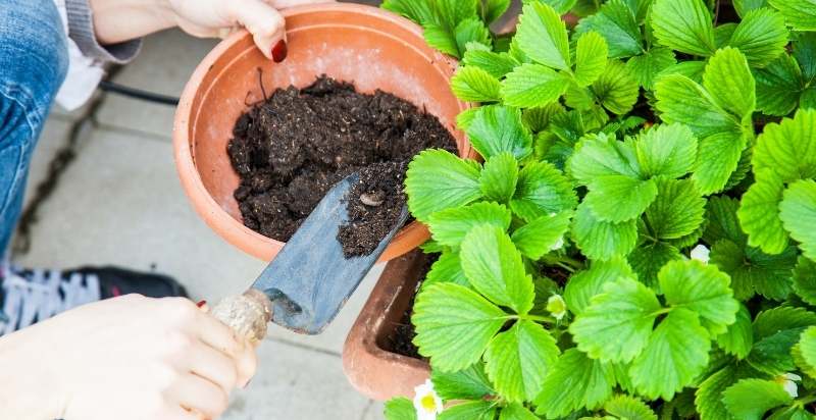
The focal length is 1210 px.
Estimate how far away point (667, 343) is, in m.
0.92
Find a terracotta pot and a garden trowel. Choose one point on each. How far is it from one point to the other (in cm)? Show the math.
Terracotta pot: at (376, 332), depth ≈ 119.6 cm
Garden trowel: at (306, 275), depth ≈ 111.0 cm
Gap across the image ≈ 8.7 cm
Depth gap = 119.6 - 111.0 = 8.6 cm
Distance = sqrt(gap across the image^2 + depth gap^2) = sqrt(8.7^2 + 8.6^2) = 12.2 cm
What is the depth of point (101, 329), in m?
1.06
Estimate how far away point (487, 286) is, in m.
0.97
